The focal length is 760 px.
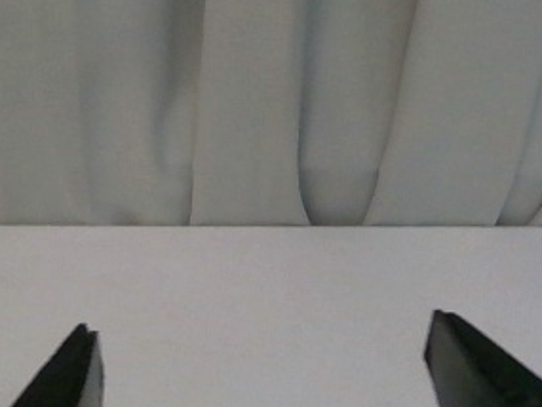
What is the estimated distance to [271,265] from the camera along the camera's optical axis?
1.786 ft

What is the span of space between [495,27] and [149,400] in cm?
29.5

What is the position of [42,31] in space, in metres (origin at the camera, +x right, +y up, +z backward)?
(-0.136, 0.103, -0.436)

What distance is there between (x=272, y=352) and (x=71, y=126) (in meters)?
0.195

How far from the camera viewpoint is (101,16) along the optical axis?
0.441 metres

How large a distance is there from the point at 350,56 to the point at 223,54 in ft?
0.281

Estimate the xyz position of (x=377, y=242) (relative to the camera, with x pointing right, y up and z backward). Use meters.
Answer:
(0.077, -0.028, -0.575)

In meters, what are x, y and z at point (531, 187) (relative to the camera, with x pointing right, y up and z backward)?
(0.186, 0.012, -0.574)

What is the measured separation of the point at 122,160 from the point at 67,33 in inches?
4.37

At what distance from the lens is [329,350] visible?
1.579ft

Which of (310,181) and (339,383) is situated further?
(310,181)

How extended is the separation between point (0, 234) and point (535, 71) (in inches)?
15.00

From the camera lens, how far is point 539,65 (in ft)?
1.566

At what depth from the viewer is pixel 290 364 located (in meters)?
0.469

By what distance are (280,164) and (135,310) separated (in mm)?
140

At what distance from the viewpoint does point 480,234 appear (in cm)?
59.4

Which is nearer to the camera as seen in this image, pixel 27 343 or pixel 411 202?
pixel 27 343

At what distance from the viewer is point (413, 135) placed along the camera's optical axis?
51.8 centimetres

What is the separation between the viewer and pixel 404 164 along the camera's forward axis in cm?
53.8

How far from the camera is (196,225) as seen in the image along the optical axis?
57.2 centimetres
